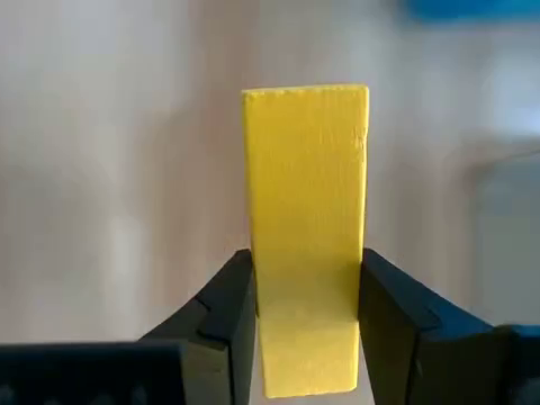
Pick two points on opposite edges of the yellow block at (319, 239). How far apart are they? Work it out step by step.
Physical size ≈ 2.8 cm
Edge pixels: (252, 243), (363, 238)
Apparent size = √((363 - 252)² + (243 - 238)²) = 111 px
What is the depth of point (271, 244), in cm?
9.2
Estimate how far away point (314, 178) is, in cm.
8.7
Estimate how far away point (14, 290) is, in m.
0.154
